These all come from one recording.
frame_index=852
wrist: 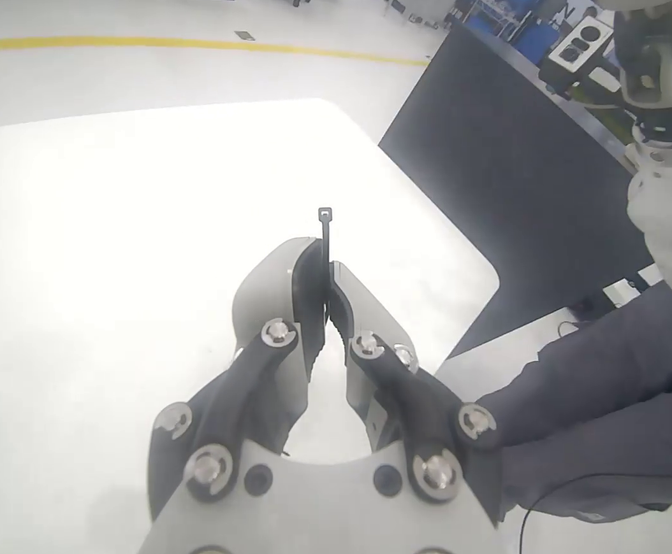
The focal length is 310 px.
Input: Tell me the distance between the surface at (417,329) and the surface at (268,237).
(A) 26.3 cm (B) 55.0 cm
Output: A
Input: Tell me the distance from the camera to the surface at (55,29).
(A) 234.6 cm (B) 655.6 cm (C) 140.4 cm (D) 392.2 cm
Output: C
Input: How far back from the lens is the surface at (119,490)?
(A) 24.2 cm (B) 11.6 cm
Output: A
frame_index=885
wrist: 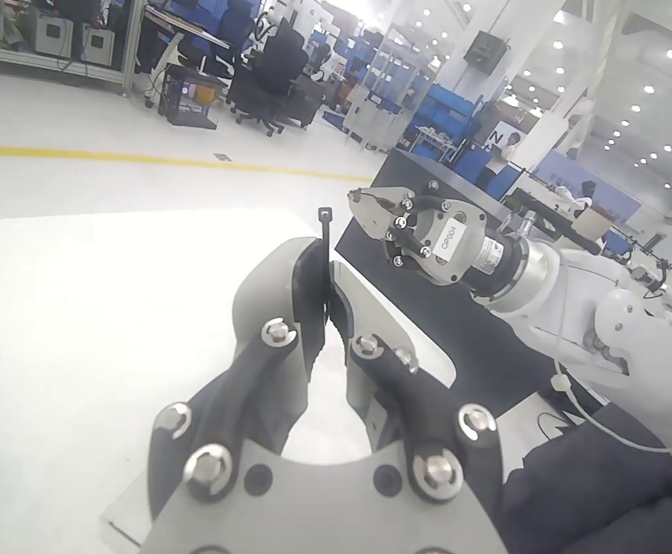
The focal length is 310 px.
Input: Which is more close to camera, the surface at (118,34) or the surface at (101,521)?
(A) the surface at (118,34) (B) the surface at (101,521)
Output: B
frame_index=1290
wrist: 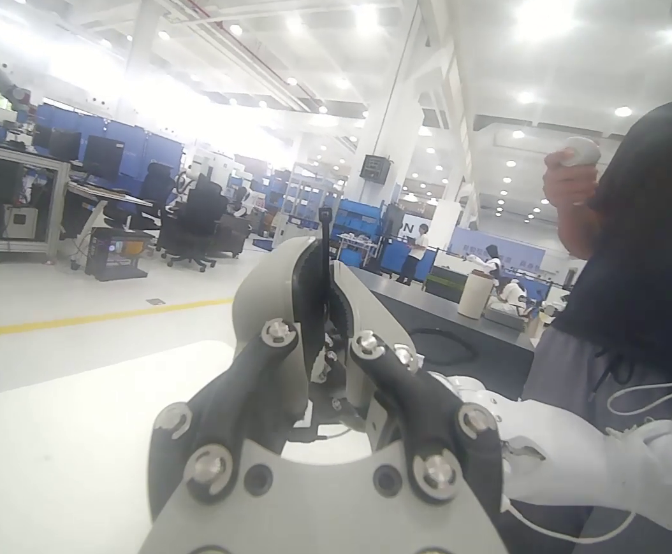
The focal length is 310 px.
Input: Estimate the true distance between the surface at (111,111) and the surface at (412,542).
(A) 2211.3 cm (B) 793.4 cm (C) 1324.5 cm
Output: B
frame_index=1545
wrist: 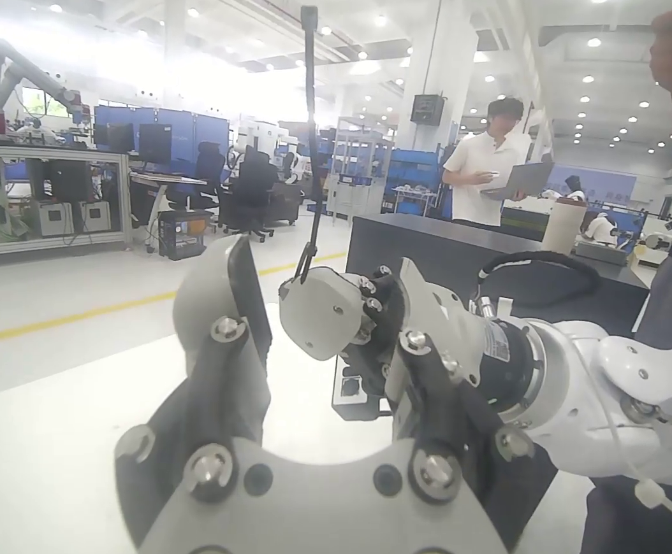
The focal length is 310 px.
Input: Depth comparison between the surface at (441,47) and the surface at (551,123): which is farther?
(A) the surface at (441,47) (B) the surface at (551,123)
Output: B
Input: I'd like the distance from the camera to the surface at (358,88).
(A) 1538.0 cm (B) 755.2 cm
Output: B
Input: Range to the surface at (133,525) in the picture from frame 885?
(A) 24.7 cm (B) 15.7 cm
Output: A
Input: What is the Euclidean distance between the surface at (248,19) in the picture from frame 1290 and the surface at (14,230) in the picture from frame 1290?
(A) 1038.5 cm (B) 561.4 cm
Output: B
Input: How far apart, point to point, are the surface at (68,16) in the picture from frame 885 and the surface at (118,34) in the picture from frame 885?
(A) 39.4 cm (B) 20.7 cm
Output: A
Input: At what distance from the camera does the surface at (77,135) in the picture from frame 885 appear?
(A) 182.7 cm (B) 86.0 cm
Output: A
